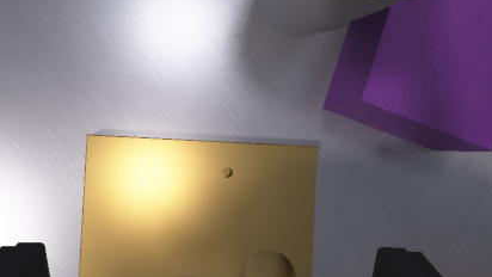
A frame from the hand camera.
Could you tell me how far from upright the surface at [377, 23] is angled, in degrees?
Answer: 0°.
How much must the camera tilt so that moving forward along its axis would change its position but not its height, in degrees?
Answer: 76°.
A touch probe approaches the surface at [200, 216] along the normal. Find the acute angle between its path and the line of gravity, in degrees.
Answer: 0°.
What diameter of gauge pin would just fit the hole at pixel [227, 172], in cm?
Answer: 0.5 cm.
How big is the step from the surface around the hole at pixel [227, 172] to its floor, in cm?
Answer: 0.7 cm.
